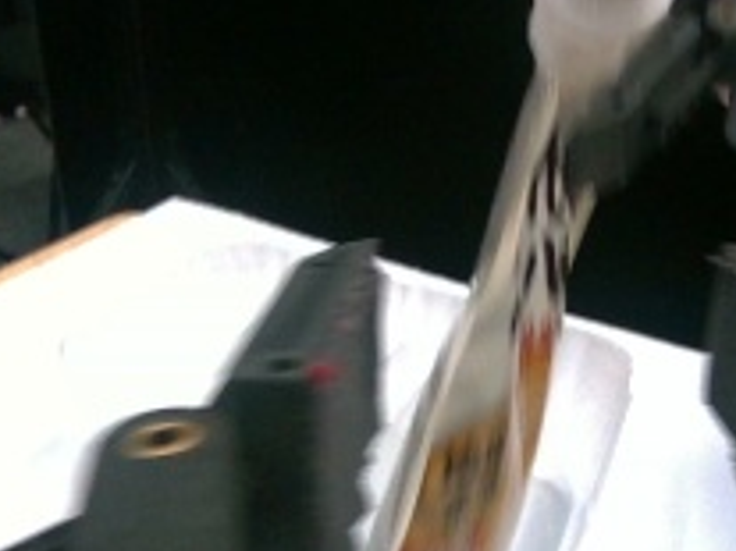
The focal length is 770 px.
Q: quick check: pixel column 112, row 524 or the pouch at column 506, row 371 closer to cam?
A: Pixel column 112, row 524
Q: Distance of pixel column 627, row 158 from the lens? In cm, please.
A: Roughly 16.9 centimeters
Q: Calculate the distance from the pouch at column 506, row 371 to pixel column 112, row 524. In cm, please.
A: Roughly 10.0 centimeters
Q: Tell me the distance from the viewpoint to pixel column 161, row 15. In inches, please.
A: Roughly 49.6 inches
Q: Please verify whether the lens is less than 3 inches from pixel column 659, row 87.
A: Nope
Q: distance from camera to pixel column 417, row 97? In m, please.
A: Roughly 1.052 meters
